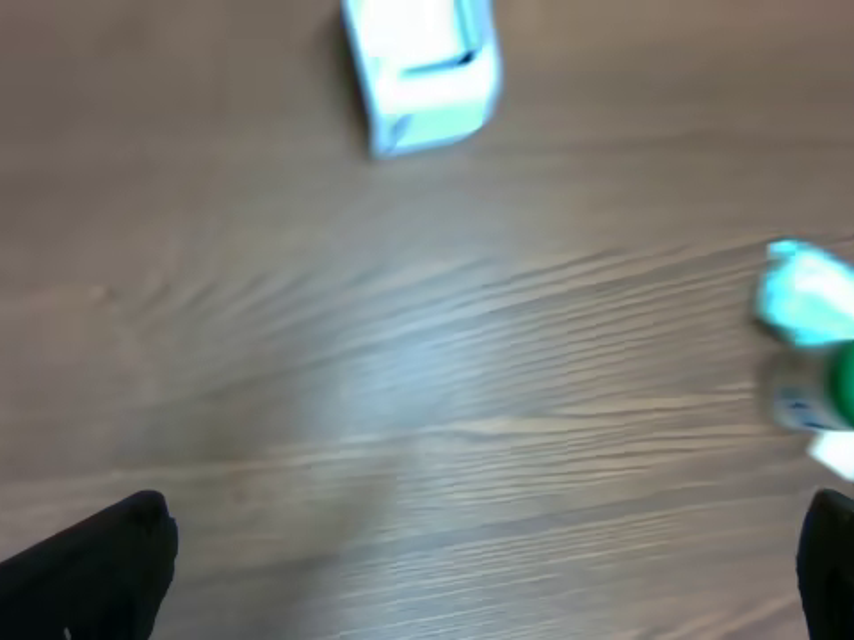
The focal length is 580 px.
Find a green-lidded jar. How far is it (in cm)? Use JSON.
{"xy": [842, 384], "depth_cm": 39.2}
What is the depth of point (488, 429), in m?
0.418
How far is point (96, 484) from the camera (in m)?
0.359
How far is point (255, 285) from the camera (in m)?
0.402
